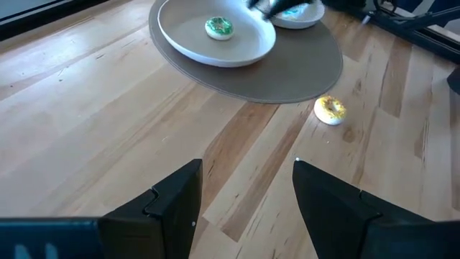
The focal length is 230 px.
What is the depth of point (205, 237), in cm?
23.4
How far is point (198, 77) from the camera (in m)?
0.356
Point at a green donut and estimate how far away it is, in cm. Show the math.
Position in the image: (219, 24)
Edges: (208, 19), (232, 31)
Apparent size = √((232 - 208)² + (31 - 19)²) = 27 px
Actual size ≈ 4.6 cm
Depth = focal length × actual size / apparent size = 230 × 4.6 / 27 = 39.2 cm
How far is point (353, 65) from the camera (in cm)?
46.4
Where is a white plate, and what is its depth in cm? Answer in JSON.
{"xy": [184, 15], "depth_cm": 41.5}
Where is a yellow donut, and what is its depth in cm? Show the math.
Position in the image: (329, 110)
Edges: (318, 98), (340, 121)
Apparent size = √((340 - 318)² + (121 - 98)²) = 32 px
Actual size ≈ 4.8 cm
Depth = focal length × actual size / apparent size = 230 × 4.8 / 32 = 34.5 cm
